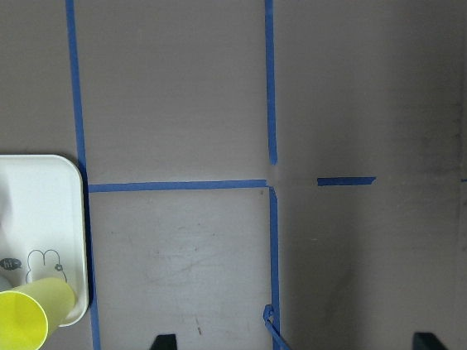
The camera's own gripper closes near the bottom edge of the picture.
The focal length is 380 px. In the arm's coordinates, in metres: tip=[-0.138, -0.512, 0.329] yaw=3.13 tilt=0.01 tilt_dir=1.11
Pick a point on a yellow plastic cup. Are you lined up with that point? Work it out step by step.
Yellow plastic cup: pixel (50, 308)
Where the gripper would land: (278, 214)
Offset right in the image ≈ -0.262 m
Offset up in the image ≈ -0.093 m
Image right, in the arm's axes = (cos(yaw), sin(yaw)) = (cos(3.13), sin(3.13)) = (-1.000, 0.012)
Image up, in the arm's axes = (-sin(yaw), cos(yaw)) = (-0.012, -1.000)
Move = offset right × image right + offset up × image up = -0.262 × (-1.000, 0.012) + (-0.093) × (-0.012, -1.000) = (0.263, 0.090) m
Target = tip + move = (-0.138, -0.512) + (0.263, 0.090) = (0.125, -0.422) m
Distance to move = √(0.263² + 0.090²) = 0.278 m
Lined up (within 0.02 m)? 0.278 ≥ 0.02, so no
